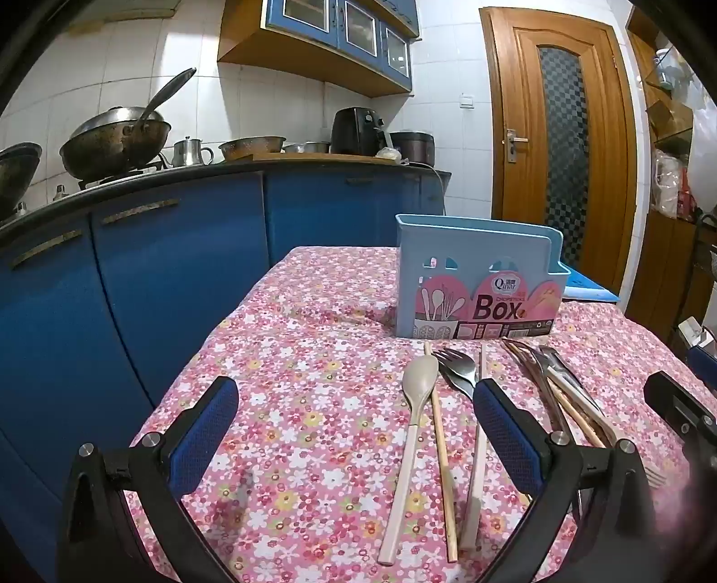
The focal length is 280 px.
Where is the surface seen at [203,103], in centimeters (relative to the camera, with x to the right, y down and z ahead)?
(-58.4, -71.7, 75.7)

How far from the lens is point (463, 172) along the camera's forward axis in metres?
1.434

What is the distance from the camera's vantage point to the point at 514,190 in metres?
1.206

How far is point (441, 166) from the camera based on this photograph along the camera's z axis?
58.65 inches

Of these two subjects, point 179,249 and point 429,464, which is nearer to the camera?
point 429,464

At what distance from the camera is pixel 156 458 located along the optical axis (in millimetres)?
52

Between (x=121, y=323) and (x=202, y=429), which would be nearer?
(x=202, y=429)

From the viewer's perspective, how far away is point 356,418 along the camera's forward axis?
6.69 inches

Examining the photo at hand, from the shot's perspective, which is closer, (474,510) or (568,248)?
(474,510)

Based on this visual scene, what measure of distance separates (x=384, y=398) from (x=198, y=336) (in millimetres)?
479

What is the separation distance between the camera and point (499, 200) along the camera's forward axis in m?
1.298

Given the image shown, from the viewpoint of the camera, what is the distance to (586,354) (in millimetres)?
211

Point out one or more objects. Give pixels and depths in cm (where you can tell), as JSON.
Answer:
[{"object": "beige spoon", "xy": [416, 406], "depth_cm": 17.3}, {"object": "wooden chopstick", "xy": [443, 451], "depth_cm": 13.9}, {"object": "light blue utensil box", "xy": [479, 279], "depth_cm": 23.4}, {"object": "wok", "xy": [115, 143]}, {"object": "floral tablecloth", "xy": [314, 361], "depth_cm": 23.0}]

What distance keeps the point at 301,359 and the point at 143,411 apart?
0.468 meters

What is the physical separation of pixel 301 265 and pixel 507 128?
1.324m

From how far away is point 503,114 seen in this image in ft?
3.566

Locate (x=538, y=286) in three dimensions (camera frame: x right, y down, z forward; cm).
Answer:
(17.7, -0.6, 23.4)

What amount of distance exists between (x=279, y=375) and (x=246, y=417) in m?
0.049
